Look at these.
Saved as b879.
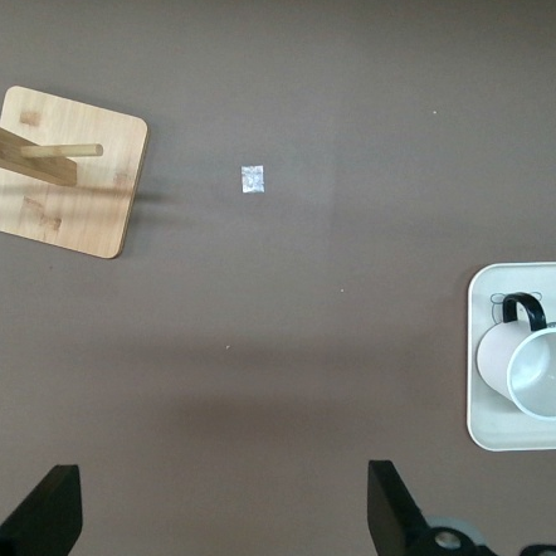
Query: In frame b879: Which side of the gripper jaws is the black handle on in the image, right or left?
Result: right
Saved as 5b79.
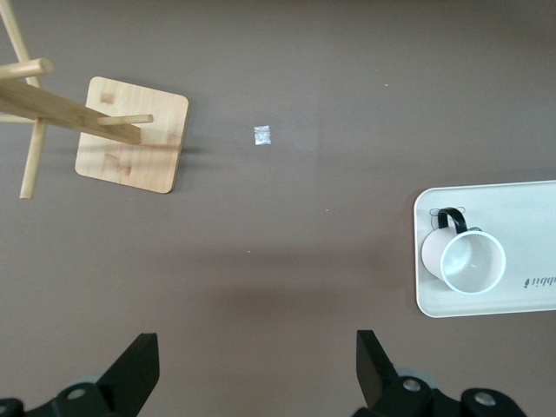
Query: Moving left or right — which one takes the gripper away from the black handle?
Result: left
